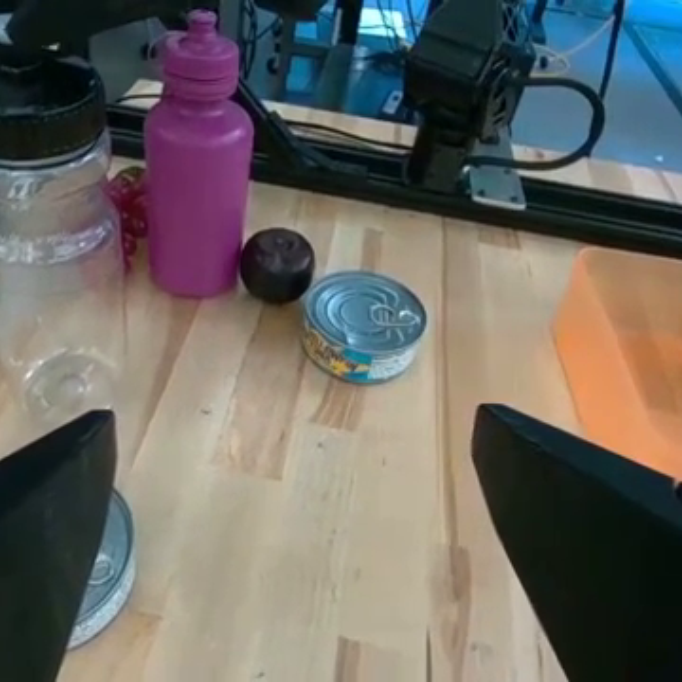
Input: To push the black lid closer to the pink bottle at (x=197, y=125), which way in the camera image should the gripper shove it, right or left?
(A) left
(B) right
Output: (B) right
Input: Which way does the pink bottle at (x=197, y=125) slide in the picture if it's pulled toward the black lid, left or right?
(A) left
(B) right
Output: (A) left
